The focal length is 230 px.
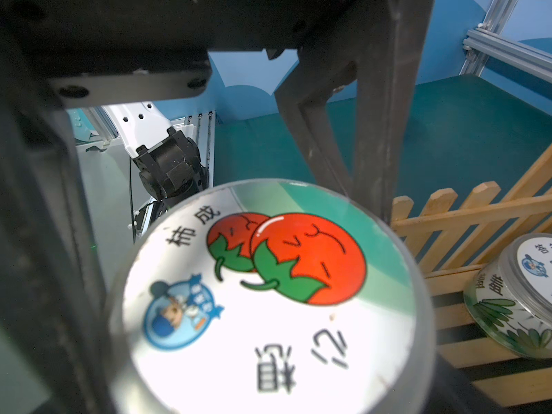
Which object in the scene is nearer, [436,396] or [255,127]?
[436,396]

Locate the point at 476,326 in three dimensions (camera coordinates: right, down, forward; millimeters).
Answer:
(222, 124, 283)

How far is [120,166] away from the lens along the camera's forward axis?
541mm

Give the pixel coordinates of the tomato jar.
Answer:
(269, 297)

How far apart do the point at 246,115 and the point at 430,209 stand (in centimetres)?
57.6

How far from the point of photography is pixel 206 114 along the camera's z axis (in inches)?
25.94

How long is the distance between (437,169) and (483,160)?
9.1cm

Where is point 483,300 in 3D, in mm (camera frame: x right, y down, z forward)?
(217, 91, 266)

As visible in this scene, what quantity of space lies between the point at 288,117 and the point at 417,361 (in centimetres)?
10.0

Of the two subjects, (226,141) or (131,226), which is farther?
(226,141)

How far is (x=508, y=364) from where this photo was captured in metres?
0.263

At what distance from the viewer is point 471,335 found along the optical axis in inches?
11.05

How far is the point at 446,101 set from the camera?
59.9 centimetres

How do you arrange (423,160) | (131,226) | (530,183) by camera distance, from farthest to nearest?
(423,160) > (131,226) > (530,183)

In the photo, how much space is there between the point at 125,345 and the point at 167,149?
315 mm

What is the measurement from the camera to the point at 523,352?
255mm

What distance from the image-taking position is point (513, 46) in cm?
53.8

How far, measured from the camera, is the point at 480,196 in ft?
0.673
